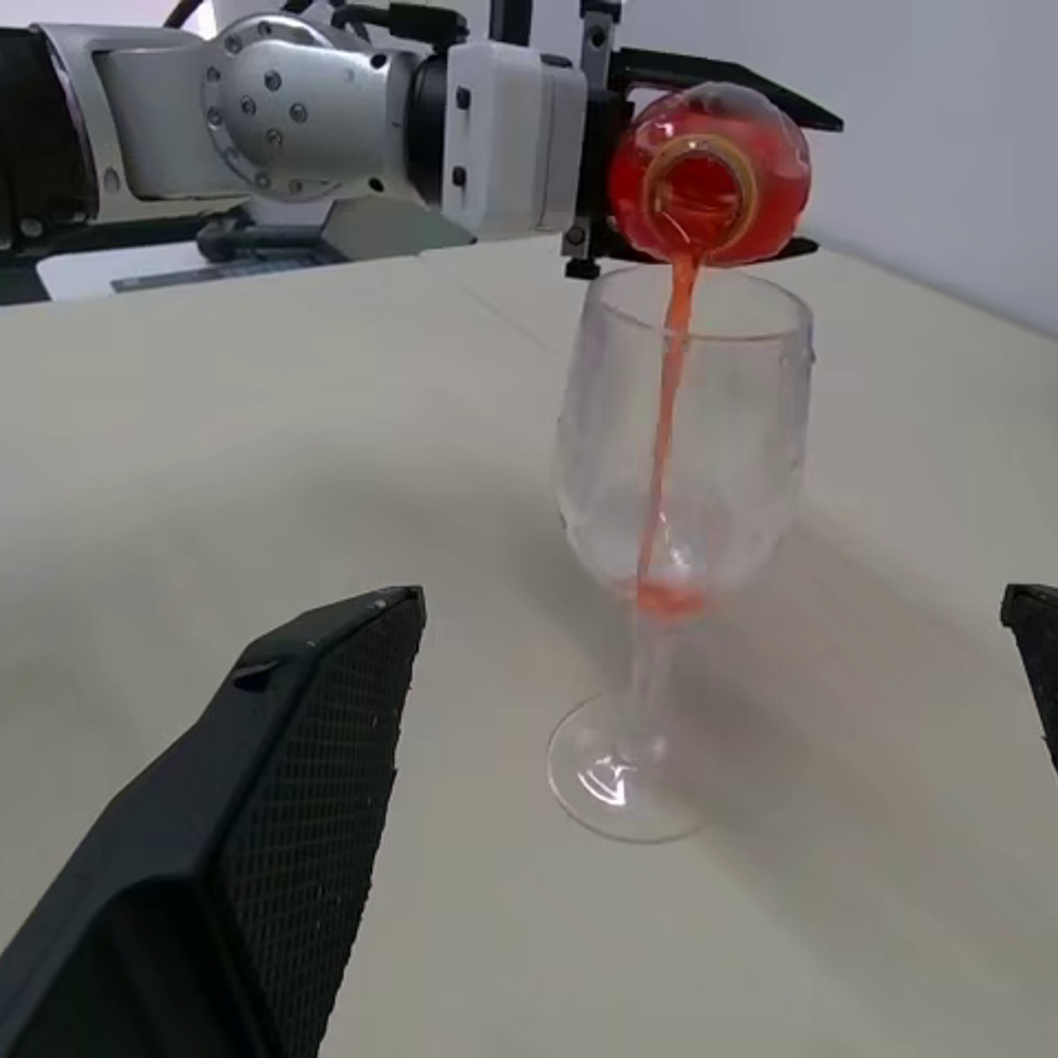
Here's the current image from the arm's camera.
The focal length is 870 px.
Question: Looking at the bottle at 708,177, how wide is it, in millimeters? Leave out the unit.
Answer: 60

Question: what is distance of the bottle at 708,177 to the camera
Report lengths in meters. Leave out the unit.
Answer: 0.244

